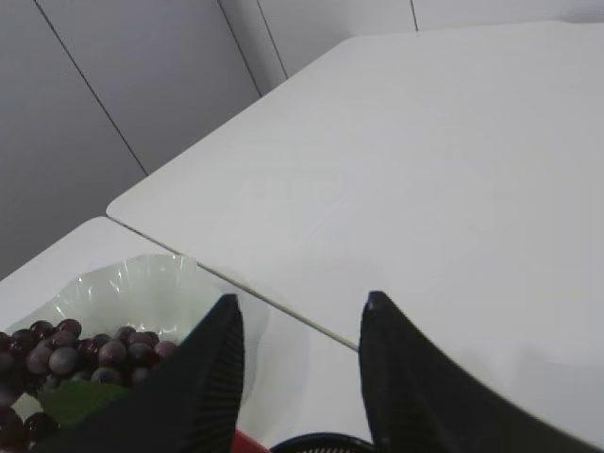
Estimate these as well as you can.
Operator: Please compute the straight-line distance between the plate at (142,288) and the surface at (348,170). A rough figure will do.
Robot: 26 centimeters.
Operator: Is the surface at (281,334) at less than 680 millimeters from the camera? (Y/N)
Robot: Y.
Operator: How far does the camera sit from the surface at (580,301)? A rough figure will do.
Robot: 30 centimeters.
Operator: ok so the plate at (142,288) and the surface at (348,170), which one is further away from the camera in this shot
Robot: The surface at (348,170).
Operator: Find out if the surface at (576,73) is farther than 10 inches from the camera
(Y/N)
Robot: Y.
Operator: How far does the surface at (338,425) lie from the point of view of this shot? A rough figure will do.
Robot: 29 centimeters.
